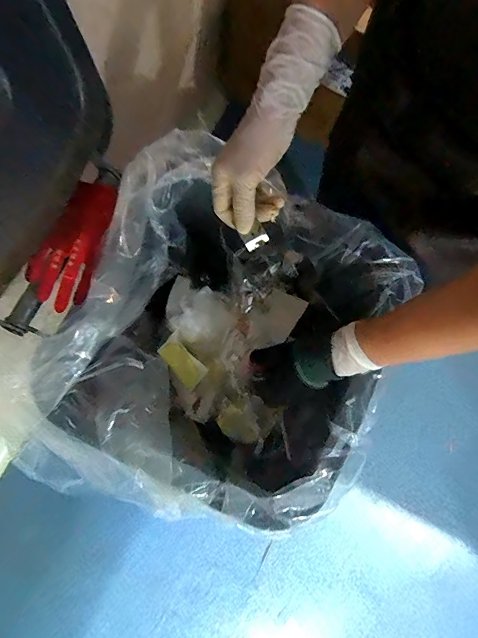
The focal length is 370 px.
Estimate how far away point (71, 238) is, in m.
0.474
